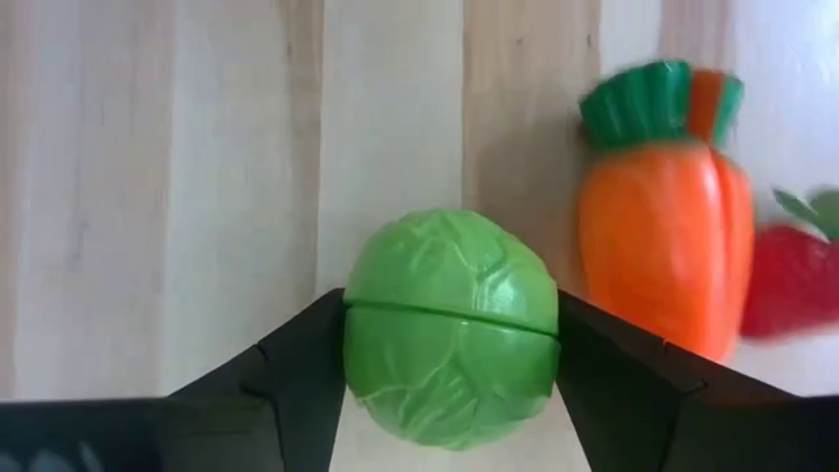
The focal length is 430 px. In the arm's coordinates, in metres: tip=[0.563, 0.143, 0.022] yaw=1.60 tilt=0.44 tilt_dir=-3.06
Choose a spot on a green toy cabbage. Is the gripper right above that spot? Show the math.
Green toy cabbage: at (450, 327)
Going straight down, the gripper lands at: (460, 309)
Error right in the image ≈ -0.004 m
Error up in the image ≈ -0.001 m
Image right, in the arm's axes = (cos(yaw), sin(yaw)) = (cos(1.60), sin(1.60)) = (-0.029, 1.000)
Image up, in the arm's axes = (-sin(yaw), cos(yaw)) = (-1.000, -0.029)
Move = error right * image right + error up * image up = -0.004 * (-0.029, 1.000) + (-0.001) * (-1.000, -0.029) = (0.001, -0.004) m
Target = tip + move = (0.563, 0.143) + (0.001, -0.004) = (0.564, 0.139) m
Length of the move = sqrt(0.001^2 + (-0.004)^2) = 0.004 m
Lined up (within 0.02 m)? 0.004 < 0.02, so yes
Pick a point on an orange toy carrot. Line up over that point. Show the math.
Orange toy carrot: at (656, 224)
Going straight down, the gripper lands at: (460, 309)
Error right in the image ≈ 0.045 m
Error up in the image ≈ 0.021 m
Image right, in the arm's axes = (cos(yaw), sin(yaw)) = (cos(1.60), sin(1.60)) = (-0.029, 1.000)
Image up, in the arm's axes = (-sin(yaw), cos(yaw)) = (-1.000, -0.029)
Move = error right * image right + error up * image up = 0.045 * (-0.029, 1.000) + 0.021 * (-1.000, -0.029) = (-0.022, 0.044) m
Target = tip + move = (0.563, 0.143) + (-0.022, 0.044) = (0.541, 0.187) m
Length of the move = sqrt((-0.022)^2 + 0.044^2) = 0.049 m
Lined up before moving (within 0.02 m)? 0.049 >= 0.02, so no
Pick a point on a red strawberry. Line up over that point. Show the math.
Red strawberry: at (793, 283)
Going straight down, the gripper lands at: (460, 309)
Error right in the image ≈ 0.088 m
Error up in the image ≈ 0.006 m
Image right, in the arm's axes = (cos(yaw), sin(yaw)) = (cos(1.60), sin(1.60)) = (-0.029, 1.000)
Image up, in the arm's axes = (-sin(yaw), cos(yaw)) = (-1.000, -0.029)
Move = error right * image right + error up * image up = 0.088 * (-0.029, 1.000) + 0.006 * (-1.000, -0.029) = (-0.009, 0.088) m
Target = tip + move = (0.563, 0.143) + (-0.009, 0.088) = (0.554, 0.231) m
Length of the move = sqrt((-0.009)^2 + 0.088^2) = 0.088 m
Lined up before moving (within 0.02 m)? 0.088 >= 0.02, so no
